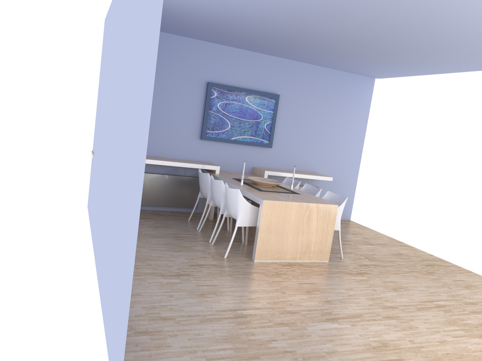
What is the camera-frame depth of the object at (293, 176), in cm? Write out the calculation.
Edge pixels: (294, 165), (291, 189)
Actual span across the line of sight ≈ 33.9 cm
Span in pixels = sqrt((294 - 291)^2 + (189 - 165)^2) = 24 px
Focal length ≈ 420 px
Depth = focal length * actual span / span in pixels = 420 * 33.9 / 24 = 593.2 cm
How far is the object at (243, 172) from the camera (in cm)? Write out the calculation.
Edge pixels: (245, 160), (241, 185)
Actual span across the line of sight ≈ 33.1 cm
Span in pixels = sqrt((245 - 241)^2 + (185 - 160)^2) = 25 px
Depth = focal length * actual span / span in pixels = 420 * 33.1 / 25 = 556.1 cm
